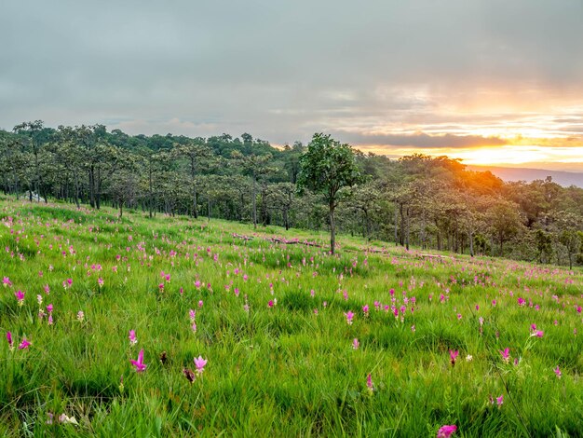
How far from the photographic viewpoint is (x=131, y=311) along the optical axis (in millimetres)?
3746

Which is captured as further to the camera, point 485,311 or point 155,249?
point 155,249

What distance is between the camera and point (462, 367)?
2.88 meters

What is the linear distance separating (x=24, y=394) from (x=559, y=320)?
6882 mm

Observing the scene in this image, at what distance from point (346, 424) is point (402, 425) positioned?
336mm

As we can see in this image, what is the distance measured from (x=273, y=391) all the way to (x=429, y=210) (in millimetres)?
73119

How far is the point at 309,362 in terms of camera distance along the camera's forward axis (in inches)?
108

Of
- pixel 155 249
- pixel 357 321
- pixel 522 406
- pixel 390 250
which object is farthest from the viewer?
pixel 390 250

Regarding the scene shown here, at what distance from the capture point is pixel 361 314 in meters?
4.55

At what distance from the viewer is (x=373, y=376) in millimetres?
2541

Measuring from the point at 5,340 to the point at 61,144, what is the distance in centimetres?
8959

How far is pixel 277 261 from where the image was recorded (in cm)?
884

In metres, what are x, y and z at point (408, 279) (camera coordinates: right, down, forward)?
(3.20, 1.64, 8.83)

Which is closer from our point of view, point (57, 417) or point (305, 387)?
point (57, 417)

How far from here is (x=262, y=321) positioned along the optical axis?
12.6 ft

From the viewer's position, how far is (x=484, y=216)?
74688mm

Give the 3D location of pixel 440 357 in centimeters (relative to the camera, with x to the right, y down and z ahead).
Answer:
(147, 136, 317)

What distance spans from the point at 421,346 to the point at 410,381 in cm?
125

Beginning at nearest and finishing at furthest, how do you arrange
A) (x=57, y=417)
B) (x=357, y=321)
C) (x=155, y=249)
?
(x=57, y=417)
(x=357, y=321)
(x=155, y=249)

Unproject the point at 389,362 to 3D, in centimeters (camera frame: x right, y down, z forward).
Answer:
(89, 130, 293)

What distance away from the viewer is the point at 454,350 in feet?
11.4

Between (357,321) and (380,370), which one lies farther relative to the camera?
(357,321)

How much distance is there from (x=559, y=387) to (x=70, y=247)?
802cm
